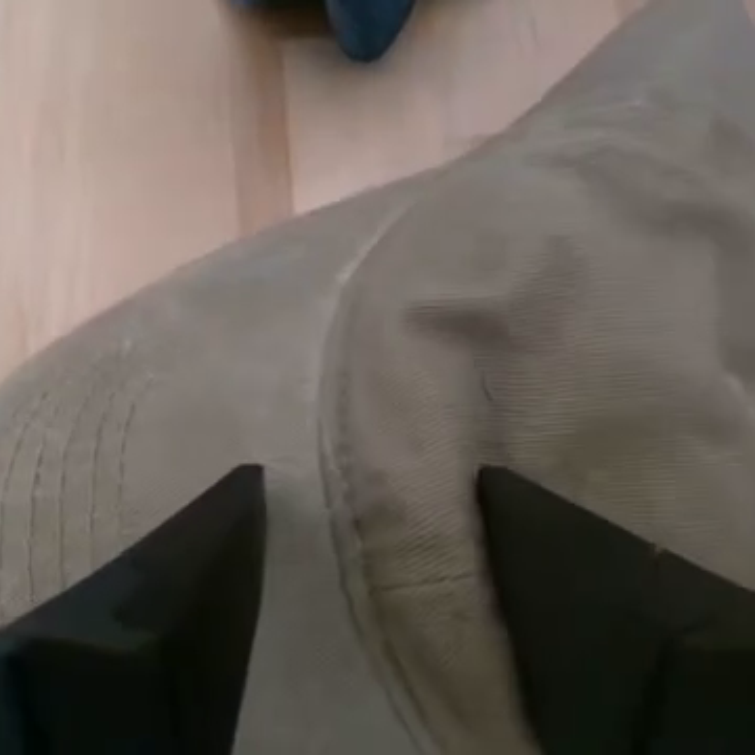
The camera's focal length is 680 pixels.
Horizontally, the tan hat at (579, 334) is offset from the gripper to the right.
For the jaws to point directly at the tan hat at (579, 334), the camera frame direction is up.
